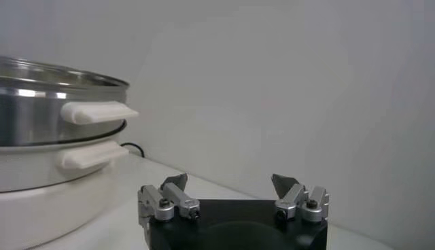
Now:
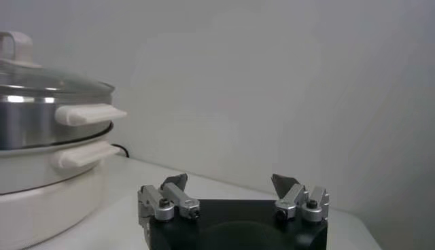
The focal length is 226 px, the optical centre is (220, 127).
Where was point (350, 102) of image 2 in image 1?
[390, 115]
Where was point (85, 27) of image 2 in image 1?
[110, 23]
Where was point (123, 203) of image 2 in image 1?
[131, 207]
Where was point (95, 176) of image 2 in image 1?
[103, 177]
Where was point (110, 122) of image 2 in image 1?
[123, 121]
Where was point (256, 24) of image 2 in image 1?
[286, 23]
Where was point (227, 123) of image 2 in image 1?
[247, 129]
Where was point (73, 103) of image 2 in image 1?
[81, 100]
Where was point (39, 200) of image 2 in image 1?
[41, 200]
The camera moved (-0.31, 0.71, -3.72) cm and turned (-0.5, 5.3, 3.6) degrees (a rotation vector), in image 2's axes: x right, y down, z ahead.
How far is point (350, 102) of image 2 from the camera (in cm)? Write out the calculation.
In image 1: (390, 115)
Lens distortion: small
With the camera's turn undone = (390, 115) rotated by (0.5, -5.3, -3.6) degrees = (358, 104)
Shift in x = 358 - 350 = 8 px, too small to triangulate
Depth ≈ 49.2 cm
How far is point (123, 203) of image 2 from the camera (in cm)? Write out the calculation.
In image 1: (131, 207)
Lens distortion: small
With the camera's turn undone = (131, 207) rotated by (0.5, -5.3, -3.6) degrees = (112, 214)
Shift in x = 112 - 123 = -11 px
Pixels from centre = 112 - 220 = -108 px
Depth = (focal length * move right - pixels from centre * move ahead) / shift = (226 * (-0.31) - (-108) * (-3.72)) / (-11) = (-70.06 - 401.76) / (-11) = -471.82 / (-11) = 42.9 cm
